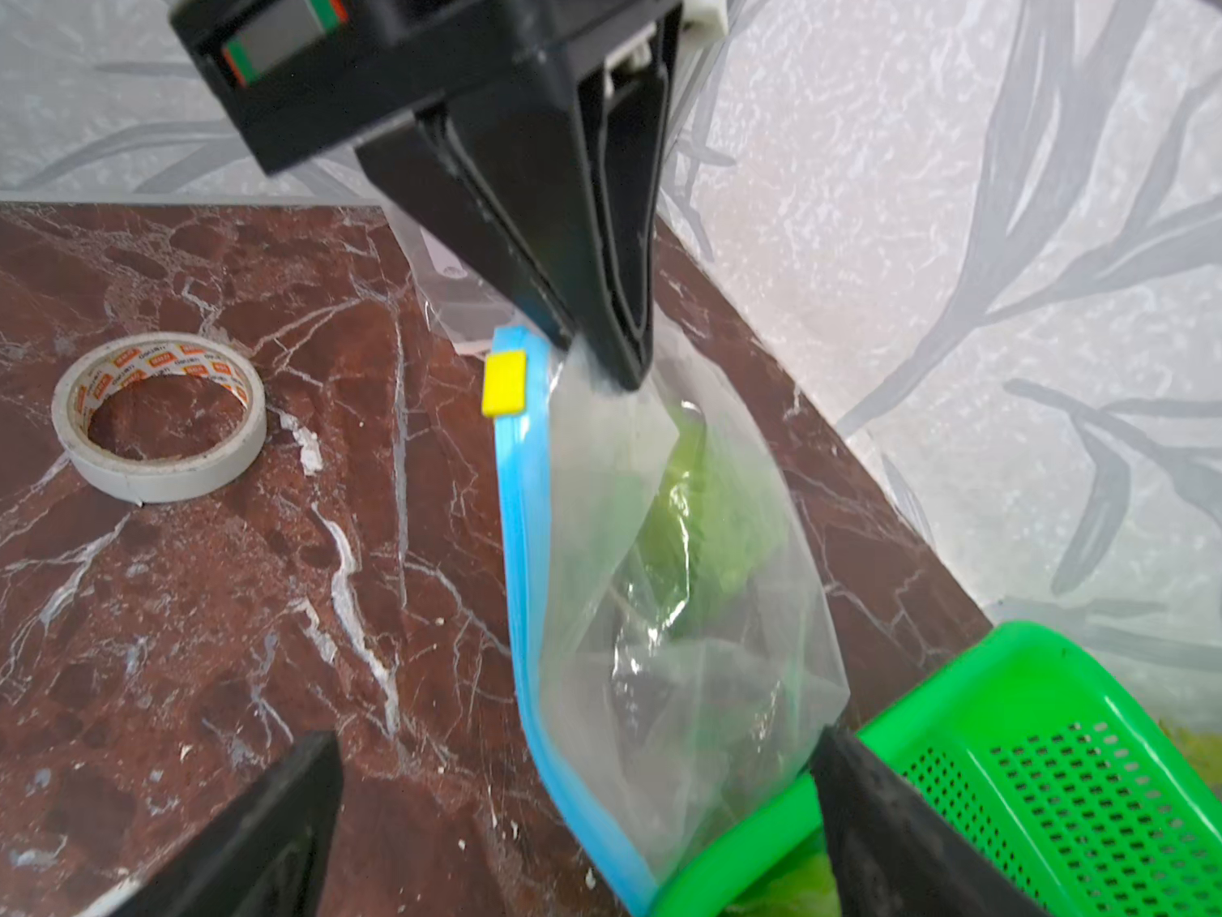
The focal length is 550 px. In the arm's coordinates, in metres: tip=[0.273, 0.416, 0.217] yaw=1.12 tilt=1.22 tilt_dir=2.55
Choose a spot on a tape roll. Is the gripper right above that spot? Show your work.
Tape roll: pixel (148, 354)
Spot straight below the gripper: (413, 879)
Offset right in the picture ≈ -0.195 m
Offset up in the picture ≈ 0.215 m
Picture right, in the arm's axes = (cos(yaw), sin(yaw)) = (cos(1.12), sin(1.12)) = (0.436, 0.900)
Picture up, in the arm's axes = (-sin(yaw), cos(yaw)) = (-0.900, 0.436)
Move = offset right × picture right + offset up × picture up = -0.195 × (0.436, 0.900) + 0.215 × (-0.900, 0.436) = (-0.279, -0.082) m
New position = tip + move = (0.273, 0.416) + (-0.279, -0.082) = (-0.006, 0.334) m
Distance to move = √((-0.279)² + (-0.082)²) = 0.291 m
Lined up (within 0.02 m)? 0.291 ≥ 0.02, so no
